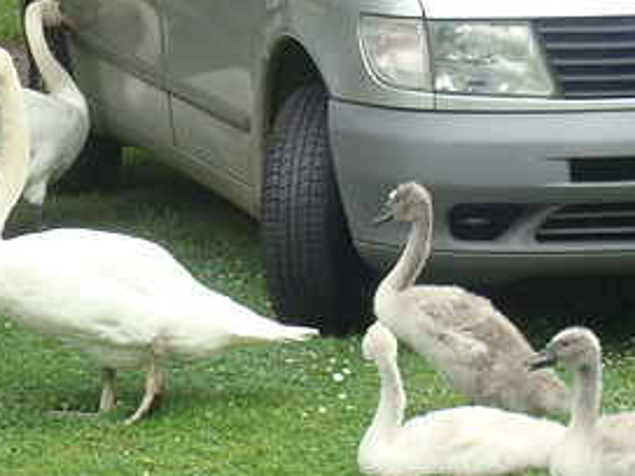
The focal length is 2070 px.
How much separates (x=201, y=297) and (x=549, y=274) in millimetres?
1028

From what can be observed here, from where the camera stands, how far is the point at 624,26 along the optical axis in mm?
5943

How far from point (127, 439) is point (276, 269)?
0.98 m

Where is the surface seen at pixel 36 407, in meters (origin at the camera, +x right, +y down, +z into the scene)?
(-0.84, 0.51, 6.24)

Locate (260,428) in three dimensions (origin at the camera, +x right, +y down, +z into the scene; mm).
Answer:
(-162, 541, 5909)

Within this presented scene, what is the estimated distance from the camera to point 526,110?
5.92 meters

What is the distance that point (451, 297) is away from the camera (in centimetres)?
590

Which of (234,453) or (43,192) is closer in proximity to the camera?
(234,453)

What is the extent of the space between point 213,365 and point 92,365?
39 cm

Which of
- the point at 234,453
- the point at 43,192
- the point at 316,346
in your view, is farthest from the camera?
the point at 43,192

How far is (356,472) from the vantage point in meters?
5.49

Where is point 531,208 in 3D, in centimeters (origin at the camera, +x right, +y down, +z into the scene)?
(62, -8, 600)

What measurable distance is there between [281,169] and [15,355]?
3.56ft

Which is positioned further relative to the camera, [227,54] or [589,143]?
[227,54]

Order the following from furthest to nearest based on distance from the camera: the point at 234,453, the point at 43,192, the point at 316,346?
the point at 43,192 → the point at 316,346 → the point at 234,453

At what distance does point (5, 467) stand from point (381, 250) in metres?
1.30

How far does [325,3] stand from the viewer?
6.31m

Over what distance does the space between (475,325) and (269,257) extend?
3.24 ft

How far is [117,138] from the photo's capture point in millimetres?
8910

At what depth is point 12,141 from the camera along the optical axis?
21.8 ft

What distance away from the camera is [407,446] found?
5.40 meters

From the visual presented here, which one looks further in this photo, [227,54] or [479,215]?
[227,54]

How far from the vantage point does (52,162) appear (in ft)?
27.2
